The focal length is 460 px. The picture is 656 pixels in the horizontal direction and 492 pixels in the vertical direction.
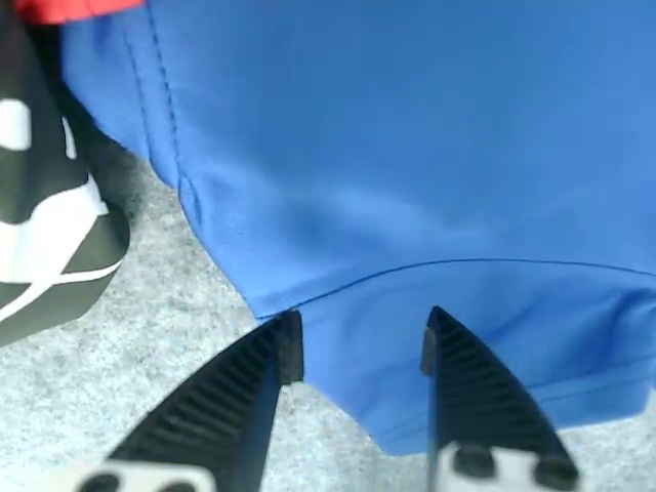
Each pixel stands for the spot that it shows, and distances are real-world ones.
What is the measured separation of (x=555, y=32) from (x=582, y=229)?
65mm

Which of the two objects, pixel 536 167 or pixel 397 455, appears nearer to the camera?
pixel 536 167

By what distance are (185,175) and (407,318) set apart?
0.093 m

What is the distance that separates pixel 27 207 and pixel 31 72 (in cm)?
2.8

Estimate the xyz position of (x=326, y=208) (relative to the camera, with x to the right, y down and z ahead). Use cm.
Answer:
(0.0, -1.2, 14.6)

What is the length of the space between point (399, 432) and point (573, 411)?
0.075m

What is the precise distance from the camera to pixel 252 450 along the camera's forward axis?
9.0cm

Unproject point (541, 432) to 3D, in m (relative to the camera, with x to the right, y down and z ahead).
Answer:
(0.038, 0.032, 0.081)

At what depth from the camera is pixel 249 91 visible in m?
0.126

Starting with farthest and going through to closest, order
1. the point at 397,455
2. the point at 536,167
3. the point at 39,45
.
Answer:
the point at 397,455 → the point at 536,167 → the point at 39,45

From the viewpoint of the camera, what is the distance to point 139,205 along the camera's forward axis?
143 millimetres

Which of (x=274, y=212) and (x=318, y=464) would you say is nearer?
(x=274, y=212)

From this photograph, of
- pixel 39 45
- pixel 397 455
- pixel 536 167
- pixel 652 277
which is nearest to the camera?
pixel 39 45

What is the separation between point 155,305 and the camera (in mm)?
164

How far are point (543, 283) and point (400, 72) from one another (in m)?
0.093

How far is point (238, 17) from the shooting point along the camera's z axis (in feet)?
0.382

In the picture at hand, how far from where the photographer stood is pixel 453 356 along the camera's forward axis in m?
0.103

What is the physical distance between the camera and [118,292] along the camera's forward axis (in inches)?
6.30

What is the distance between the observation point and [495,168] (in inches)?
5.59

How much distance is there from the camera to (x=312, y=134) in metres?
0.133

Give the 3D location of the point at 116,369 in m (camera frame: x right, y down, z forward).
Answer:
(-0.081, 0.047, 0.180)

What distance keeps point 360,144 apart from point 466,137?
31 millimetres

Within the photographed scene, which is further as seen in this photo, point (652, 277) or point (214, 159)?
point (652, 277)
